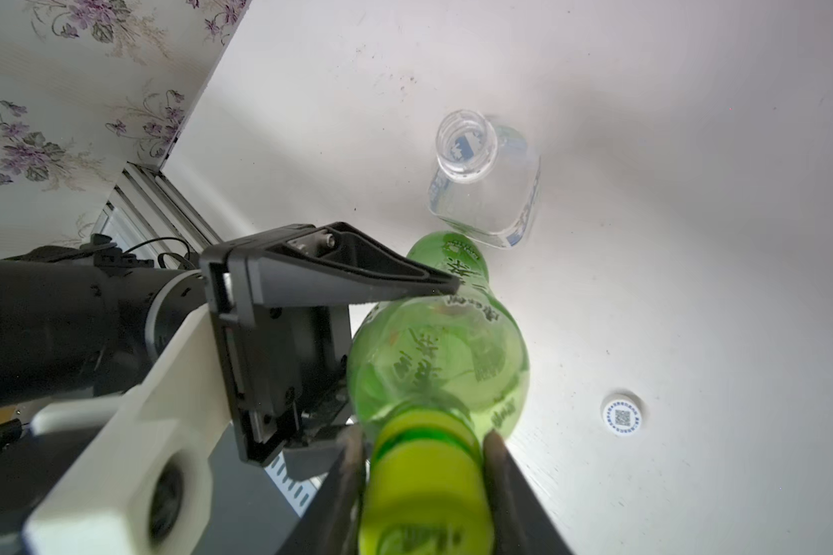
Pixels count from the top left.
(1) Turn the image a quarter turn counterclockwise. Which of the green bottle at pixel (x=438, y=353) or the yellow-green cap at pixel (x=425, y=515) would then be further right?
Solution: the yellow-green cap
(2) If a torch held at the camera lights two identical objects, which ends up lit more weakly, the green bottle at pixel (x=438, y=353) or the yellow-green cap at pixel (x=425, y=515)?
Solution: the green bottle
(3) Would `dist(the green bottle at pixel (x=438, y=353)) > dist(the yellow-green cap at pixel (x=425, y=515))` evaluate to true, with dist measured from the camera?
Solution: yes
